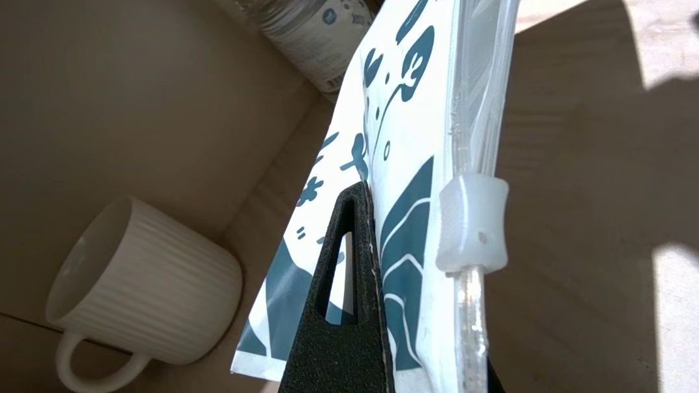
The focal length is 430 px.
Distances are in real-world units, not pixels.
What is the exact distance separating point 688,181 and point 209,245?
0.276 m

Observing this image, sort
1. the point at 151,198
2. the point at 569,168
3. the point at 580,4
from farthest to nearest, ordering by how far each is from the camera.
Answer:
the point at 151,198, the point at 580,4, the point at 569,168

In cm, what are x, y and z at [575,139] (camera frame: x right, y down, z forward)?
(11.0, -2.8, 21.1)

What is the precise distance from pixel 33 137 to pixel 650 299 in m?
0.349

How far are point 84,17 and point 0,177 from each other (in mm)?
119

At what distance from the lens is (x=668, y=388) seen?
143 mm

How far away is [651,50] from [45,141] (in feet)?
1.174

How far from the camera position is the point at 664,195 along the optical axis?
0.174 m

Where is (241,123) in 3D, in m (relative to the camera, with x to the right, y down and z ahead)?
(-0.091, -0.061, 0.355)

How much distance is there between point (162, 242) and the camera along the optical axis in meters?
0.265

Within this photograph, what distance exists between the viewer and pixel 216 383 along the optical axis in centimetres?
27.3

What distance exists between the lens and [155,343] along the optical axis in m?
0.267

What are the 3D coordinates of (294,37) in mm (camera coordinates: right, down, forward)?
(-37, -108, 290)

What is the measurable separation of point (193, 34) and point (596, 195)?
28.7 centimetres

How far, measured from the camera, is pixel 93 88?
0.288 metres

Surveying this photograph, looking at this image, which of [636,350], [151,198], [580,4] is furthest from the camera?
[151,198]

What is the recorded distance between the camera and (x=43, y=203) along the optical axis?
11.17 inches

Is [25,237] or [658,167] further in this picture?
[25,237]

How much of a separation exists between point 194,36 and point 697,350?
0.339 meters

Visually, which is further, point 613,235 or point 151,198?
point 151,198

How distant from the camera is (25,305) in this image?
29.0cm

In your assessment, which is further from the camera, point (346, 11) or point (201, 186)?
point (201, 186)

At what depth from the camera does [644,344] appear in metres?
0.153
